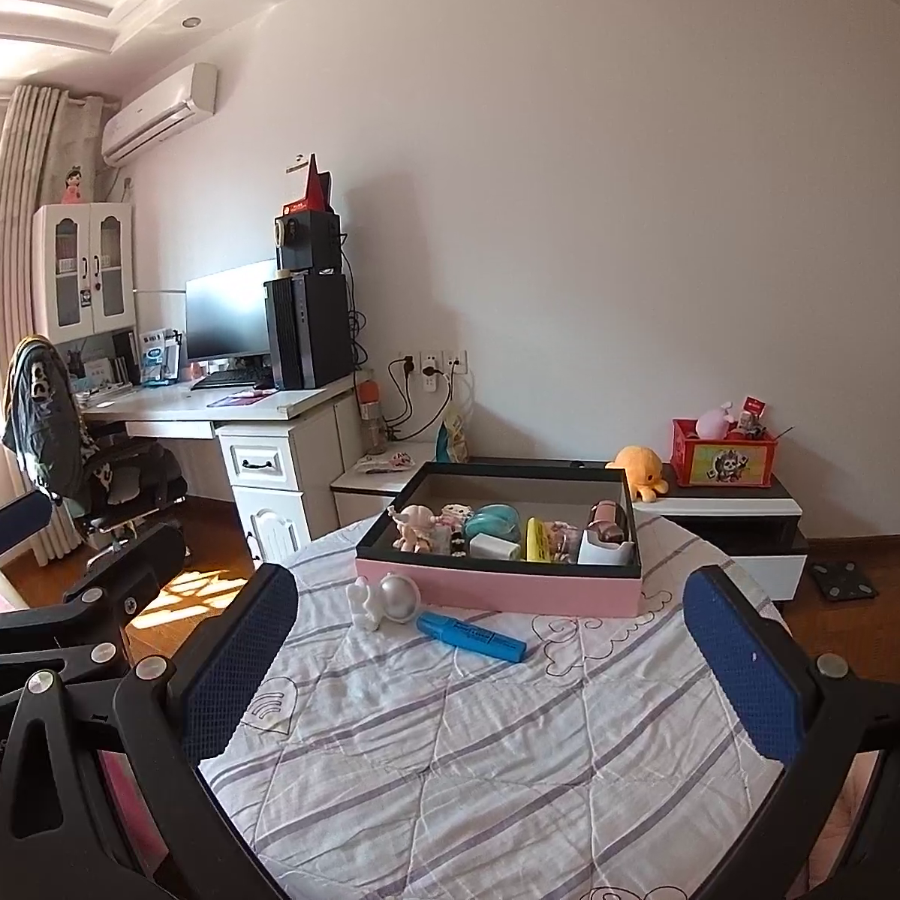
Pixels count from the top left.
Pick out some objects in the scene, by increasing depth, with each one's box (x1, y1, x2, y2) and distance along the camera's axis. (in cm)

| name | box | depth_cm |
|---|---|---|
| blue marker | [417, 612, 527, 663] | 38.5 |
| white toy figurine | [346, 573, 420, 631] | 41.2 |
| white toy figurine | [387, 504, 435, 553] | 47.2 |
| teal round container | [463, 504, 520, 543] | 51.0 |
| pink box | [355, 461, 642, 618] | 63.5 |
| orange plush toy | [607, 446, 669, 502] | 130.7 |
| red box | [670, 419, 778, 487] | 131.3 |
| black computer tower | [275, 210, 342, 272] | 132.0 |
| black bathroom scale | [808, 561, 878, 602] | 133.1 |
| black computer tower | [266, 272, 354, 390] | 137.1 |
| computer monitor | [185, 260, 276, 361] | 159.0 |

